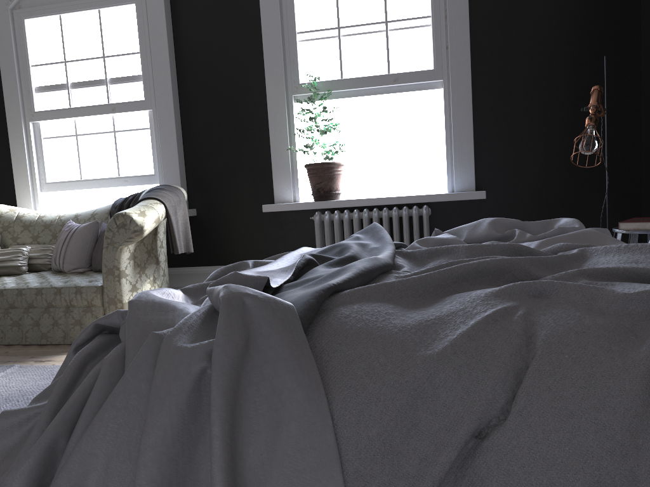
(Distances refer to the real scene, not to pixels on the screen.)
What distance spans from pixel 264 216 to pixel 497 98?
7.90ft

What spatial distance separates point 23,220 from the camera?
5.28 m

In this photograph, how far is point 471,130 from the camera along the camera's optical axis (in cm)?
491

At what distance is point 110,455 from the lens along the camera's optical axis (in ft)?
3.81

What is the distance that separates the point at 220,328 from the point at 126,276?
3.13 m

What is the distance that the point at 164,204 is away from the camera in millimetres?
4248

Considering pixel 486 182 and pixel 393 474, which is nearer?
pixel 393 474

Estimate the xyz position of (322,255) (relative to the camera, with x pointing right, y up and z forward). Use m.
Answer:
(-0.01, 0.00, 2.16)

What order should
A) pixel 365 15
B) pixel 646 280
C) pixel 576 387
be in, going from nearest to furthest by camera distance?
pixel 576 387, pixel 646 280, pixel 365 15

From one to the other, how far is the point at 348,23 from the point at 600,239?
3705mm

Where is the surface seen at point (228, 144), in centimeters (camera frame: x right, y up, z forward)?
(-94, 108, 549)

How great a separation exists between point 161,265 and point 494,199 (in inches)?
117

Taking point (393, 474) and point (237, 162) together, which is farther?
point (237, 162)

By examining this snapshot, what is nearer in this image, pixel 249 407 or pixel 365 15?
pixel 249 407

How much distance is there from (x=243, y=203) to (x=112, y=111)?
1.59 meters

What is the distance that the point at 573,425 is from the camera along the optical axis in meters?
1.08

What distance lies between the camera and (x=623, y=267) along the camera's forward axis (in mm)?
1536

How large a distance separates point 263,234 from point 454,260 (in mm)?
3624

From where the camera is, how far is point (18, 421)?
1324 mm

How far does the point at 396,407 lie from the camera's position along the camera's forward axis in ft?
3.79

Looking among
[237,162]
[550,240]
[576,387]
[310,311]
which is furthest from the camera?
[237,162]

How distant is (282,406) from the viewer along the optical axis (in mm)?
1167

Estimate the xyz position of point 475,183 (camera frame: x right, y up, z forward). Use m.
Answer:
(1.32, 0.63, 4.96)
